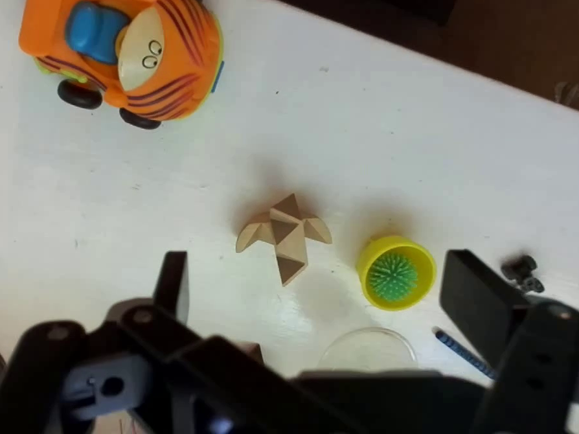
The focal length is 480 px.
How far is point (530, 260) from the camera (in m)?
0.389
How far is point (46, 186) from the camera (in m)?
0.349
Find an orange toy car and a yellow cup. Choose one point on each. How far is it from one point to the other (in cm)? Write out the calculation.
Orange toy car: pixel (183, 45), depth ≈ 27.1 cm
Yellow cup: pixel (368, 272), depth ≈ 36.4 cm
Offset in the image plane ≈ 19.4 cm
Depth offset = 36.4 - 27.1 = 9.3 cm
Distance = sqrt(offset in the image plane^2 + depth offset^2) = sqrt(19.4^2 + 9.3^2) = 21.5 cm
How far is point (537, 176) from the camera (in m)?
0.370
